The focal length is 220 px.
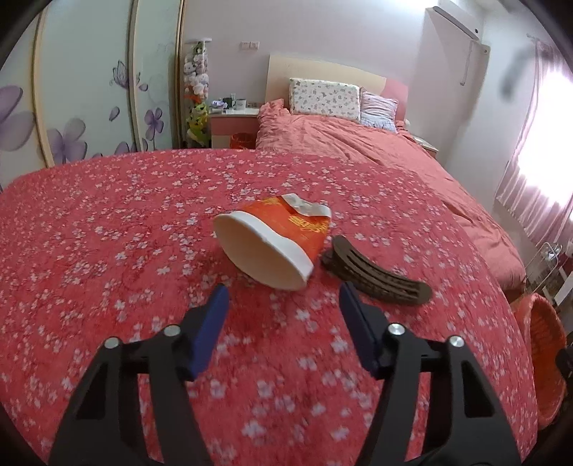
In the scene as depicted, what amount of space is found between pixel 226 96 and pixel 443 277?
7.066ft

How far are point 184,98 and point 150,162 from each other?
6.040 ft

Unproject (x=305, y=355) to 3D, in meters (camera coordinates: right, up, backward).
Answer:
(0.012, -0.079, -0.128)

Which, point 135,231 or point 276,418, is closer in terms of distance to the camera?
point 276,418

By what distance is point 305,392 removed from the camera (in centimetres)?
10.9

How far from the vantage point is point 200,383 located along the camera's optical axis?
104 mm

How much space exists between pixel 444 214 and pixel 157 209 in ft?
1.35

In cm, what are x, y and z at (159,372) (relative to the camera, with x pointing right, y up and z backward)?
(-4.0, -4.4, -5.1)

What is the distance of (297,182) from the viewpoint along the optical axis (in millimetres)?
287

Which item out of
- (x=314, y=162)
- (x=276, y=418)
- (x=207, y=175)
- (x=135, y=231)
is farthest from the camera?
(x=314, y=162)

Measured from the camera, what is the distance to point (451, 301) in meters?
0.17

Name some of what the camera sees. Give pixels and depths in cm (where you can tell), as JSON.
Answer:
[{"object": "red flowered cloth", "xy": [107, 251], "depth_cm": 16.0}, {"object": "flowered wardrobe", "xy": [90, 89]}, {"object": "nightstand", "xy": [232, 121], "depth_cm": 159.0}, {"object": "dark brown hair clip", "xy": [372, 274], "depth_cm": 17.4}]

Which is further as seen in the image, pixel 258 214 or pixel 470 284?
pixel 470 284

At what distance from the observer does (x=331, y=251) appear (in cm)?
19.6

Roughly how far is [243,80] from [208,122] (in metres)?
0.52

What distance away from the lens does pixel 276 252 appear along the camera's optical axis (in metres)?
0.14

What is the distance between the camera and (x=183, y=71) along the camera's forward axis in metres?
1.34

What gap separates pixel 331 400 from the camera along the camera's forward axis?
0.11 metres
